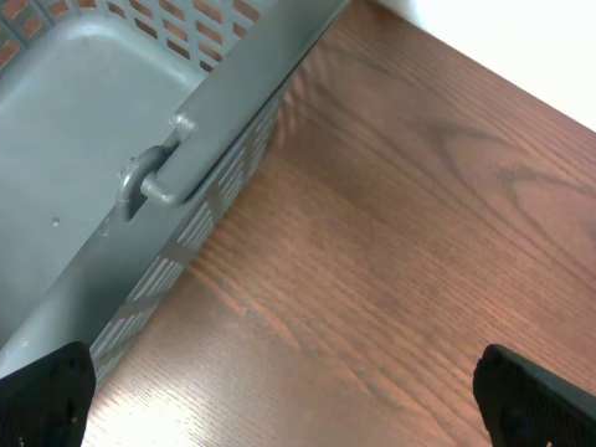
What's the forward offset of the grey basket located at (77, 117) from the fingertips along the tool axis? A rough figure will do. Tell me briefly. About 13 inches.
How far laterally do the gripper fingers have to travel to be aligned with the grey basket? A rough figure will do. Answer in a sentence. My estimate is 8 inches to the left.
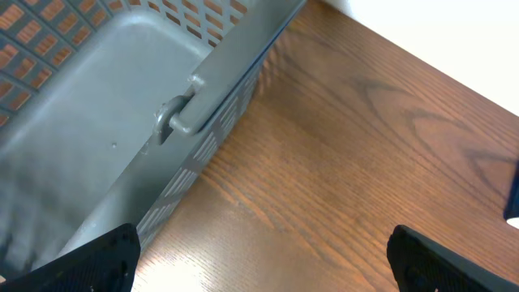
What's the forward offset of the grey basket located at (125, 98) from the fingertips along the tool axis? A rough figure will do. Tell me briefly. About 12 inches.
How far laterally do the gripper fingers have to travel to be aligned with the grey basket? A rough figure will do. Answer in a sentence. My estimate is 8 inches to the left.
